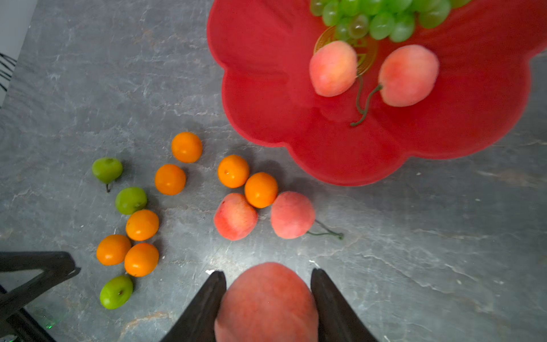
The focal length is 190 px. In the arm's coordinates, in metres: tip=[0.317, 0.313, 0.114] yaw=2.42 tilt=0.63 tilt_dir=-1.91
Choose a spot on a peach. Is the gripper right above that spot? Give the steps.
Peach: at (266, 305)
Where the gripper would land: (268, 279)
Offset right in the picture: about 0.005 m
Offset up in the picture: about 0.000 m
Picture right, in the arm's axes = (cos(yaw), sin(yaw)) = (cos(2.42), sin(2.42)) = (-0.751, 0.661)
Picture up, in the arm's axes = (-sin(yaw), cos(yaw)) = (-0.661, -0.751)
Move = offset right * picture right + offset up * picture up = 0.005 * (-0.751, 0.661) + 0.000 * (-0.661, -0.751) = (-0.004, 0.003) m
New position = tip + move = (0.317, 0.313) + (-0.004, 0.003) = (0.313, 0.316) m
Length of the move = sqrt((-0.004)^2 + 0.003^2) = 0.005 m
Lined up (within 0.02 m)? 0.005 < 0.02, so yes
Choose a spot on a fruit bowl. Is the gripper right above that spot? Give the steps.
Fruit bowl: at (266, 98)
Where the gripper would land: (268, 279)
Offset right in the picture: about -0.024 m
Offset up in the picture: about 0.129 m
Picture right, in the arm's axes = (cos(yaw), sin(yaw)) = (cos(2.42), sin(2.42)) = (-0.751, 0.661)
Picture up, in the arm's axes = (-sin(yaw), cos(yaw)) = (-0.661, -0.751)
Move = offset right * picture right + offset up * picture up = -0.024 * (-0.751, 0.661) + 0.129 * (-0.661, -0.751) = (-0.067, -0.113) m
New position = tip + move = (0.317, 0.313) + (-0.067, -0.113) = (0.250, 0.200) m
Length of the move = sqrt((-0.067)^2 + (-0.113)^2) = 0.131 m
Lined up (within 0.02 m)? 0.131 >= 0.02, so no
